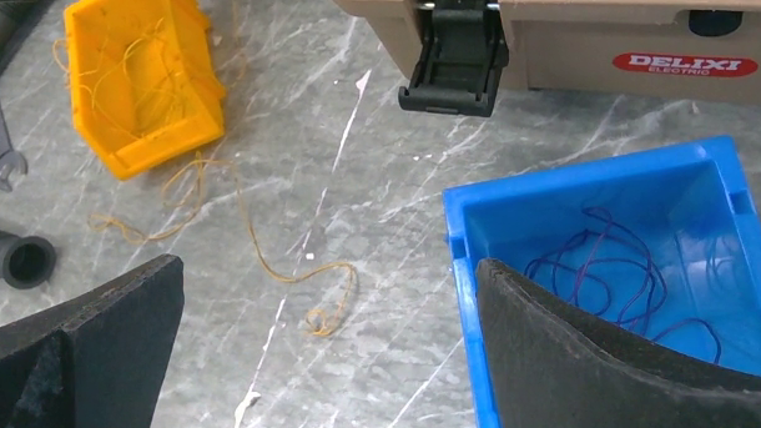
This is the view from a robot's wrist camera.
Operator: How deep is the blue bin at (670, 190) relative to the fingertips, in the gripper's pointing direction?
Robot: 12.5 cm
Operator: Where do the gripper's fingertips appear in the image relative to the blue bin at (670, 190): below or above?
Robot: Below
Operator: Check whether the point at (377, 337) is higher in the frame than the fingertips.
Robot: No
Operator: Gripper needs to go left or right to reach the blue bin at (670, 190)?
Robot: Right
